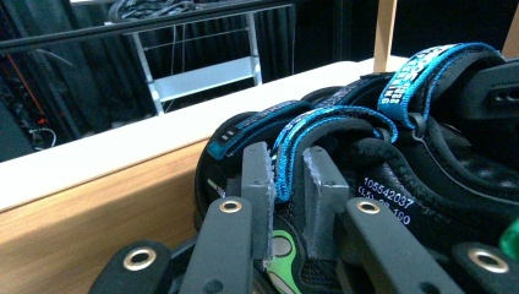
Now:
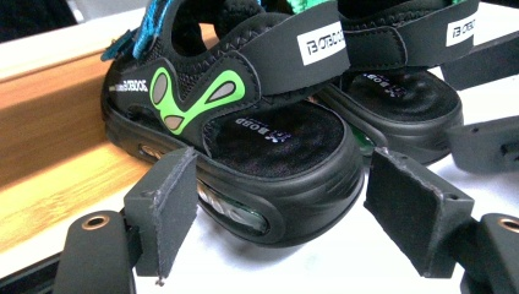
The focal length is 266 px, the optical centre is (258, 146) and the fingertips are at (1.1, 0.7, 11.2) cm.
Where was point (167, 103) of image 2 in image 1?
[283, 264]
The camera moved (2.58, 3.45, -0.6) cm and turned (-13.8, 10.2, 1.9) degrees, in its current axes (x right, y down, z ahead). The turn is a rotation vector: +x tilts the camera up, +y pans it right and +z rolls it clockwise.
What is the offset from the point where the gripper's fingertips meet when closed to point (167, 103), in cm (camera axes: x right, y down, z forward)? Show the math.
Match in image 1: (283, 264)
Lens distortion: small
With the camera's turn undone = (283, 264) rotated by (13.8, -10.2, -1.9) degrees = (238, 193)
Parallax in y = 193 - 103 = 90 px
Pixels from centre = 193 - 146 = 47 px
Depth = (focal length * move down - pixels from centre * move ahead) / parallax = (266 * 3.45 - 47 * (-0.6)) / 90 = (917.7 - (-28.2)) / 90 = 945.9 / 90 = 10.5 cm
Right of the camera = (x - centre x) * depth / focal length = (167 - 258) * 10.5 / 266 = -3.6 cm
Down from the camera = (y - centre y) * depth / focal length = (103 - 146) * 10.5 / 266 = -1.7 cm
Offset = (right, down, depth) - fingertips = (-3.6, -1.7, 10.5) - (1.1, 0.7, 11.2) = (-4.7, -2.4, -0.7) cm
Would closing now pinch that exact spot? no
